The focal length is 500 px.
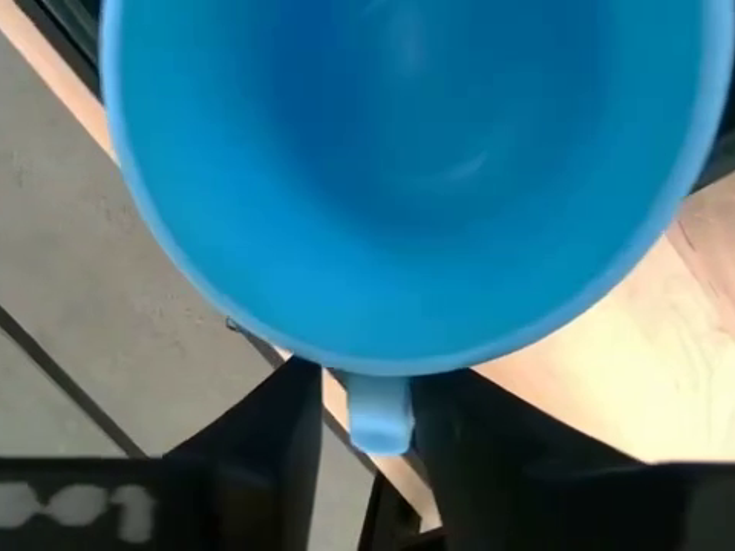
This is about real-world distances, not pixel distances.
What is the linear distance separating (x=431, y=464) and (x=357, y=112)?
0.266 feet

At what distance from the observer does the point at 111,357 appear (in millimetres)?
1423

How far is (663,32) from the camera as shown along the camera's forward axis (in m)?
0.068

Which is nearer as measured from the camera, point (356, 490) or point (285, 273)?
point (285, 273)

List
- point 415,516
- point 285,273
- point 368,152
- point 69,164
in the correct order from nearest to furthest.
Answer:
1. point 285,273
2. point 368,152
3. point 415,516
4. point 69,164

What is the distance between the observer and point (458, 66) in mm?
118

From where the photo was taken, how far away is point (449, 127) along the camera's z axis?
4.72 inches

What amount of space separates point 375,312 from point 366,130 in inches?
2.07

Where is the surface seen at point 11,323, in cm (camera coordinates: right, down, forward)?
(-111.5, 15.1, 145.2)

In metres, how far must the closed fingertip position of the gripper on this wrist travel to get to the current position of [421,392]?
0.019

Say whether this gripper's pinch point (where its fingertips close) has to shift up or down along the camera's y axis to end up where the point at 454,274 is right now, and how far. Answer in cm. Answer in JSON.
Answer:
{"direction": "up", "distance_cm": 2.0}

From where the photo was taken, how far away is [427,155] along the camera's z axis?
4.75 inches

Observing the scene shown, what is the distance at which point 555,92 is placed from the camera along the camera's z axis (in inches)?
3.91

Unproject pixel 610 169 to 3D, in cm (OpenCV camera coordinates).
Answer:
(3.8, -1.7, 8.1)

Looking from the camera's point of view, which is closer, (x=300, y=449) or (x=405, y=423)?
(x=300, y=449)

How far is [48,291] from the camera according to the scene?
136.1 cm

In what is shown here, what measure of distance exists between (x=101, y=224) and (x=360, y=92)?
129.4 cm

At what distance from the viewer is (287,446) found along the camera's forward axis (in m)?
0.062

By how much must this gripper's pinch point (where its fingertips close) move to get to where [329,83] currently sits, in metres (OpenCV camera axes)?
(-0.010, -0.066, 0.008)

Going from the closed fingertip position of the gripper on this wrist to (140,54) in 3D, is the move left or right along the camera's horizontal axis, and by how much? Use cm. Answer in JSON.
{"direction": "left", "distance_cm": 3.6}

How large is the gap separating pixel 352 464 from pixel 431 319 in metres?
1.415

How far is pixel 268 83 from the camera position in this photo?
4.18 inches

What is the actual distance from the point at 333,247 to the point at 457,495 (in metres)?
0.052

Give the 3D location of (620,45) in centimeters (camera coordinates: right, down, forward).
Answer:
(3.9, -3.5, 7.9)

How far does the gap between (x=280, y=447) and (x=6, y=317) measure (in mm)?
1782

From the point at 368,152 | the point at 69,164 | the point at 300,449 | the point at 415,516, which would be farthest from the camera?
the point at 69,164

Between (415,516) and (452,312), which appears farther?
(415,516)
